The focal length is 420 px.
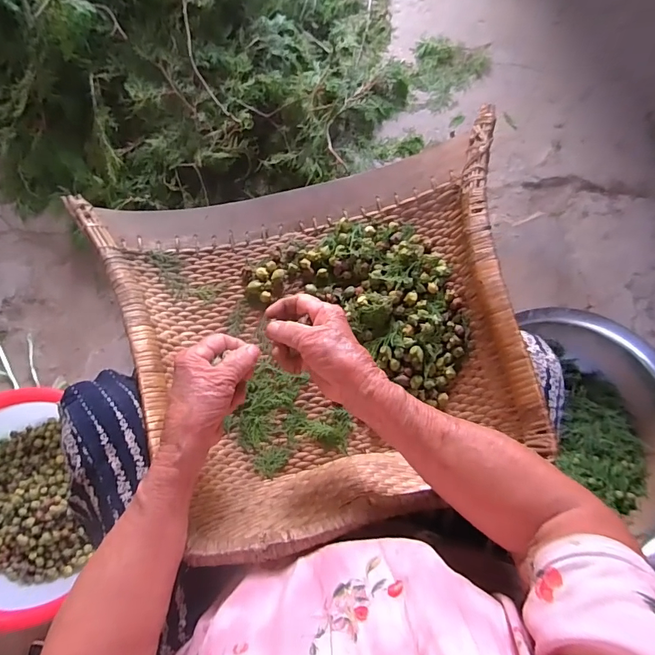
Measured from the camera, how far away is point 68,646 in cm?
29.1

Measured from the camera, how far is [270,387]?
52.9 centimetres

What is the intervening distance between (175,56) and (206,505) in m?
0.83

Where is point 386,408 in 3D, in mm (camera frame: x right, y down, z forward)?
(51, 71, 369)

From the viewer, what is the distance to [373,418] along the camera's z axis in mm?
377

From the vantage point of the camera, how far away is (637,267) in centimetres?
97.9

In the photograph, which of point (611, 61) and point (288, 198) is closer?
point (288, 198)

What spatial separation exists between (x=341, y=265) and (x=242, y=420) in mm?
235

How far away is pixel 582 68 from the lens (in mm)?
1072

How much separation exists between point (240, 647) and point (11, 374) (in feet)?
2.50

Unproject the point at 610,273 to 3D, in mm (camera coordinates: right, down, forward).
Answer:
(618, -118, 966)

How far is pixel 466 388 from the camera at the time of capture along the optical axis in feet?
1.67

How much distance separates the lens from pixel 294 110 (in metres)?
0.90

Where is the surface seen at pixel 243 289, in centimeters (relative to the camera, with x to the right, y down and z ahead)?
(-11.1, -5.0, 55.3)

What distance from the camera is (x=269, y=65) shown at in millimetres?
882

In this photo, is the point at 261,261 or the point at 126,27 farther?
the point at 126,27

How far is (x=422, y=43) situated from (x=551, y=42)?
32.0 cm

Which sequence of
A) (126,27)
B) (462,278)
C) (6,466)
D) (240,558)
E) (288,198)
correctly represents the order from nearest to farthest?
1. (240,558)
2. (462,278)
3. (288,198)
4. (6,466)
5. (126,27)

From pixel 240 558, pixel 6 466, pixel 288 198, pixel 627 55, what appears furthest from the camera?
pixel 627 55

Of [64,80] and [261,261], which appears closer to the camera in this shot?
[261,261]

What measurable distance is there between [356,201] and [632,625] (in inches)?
19.49

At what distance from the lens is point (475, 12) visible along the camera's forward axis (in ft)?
3.63

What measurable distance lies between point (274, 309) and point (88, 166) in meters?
0.69
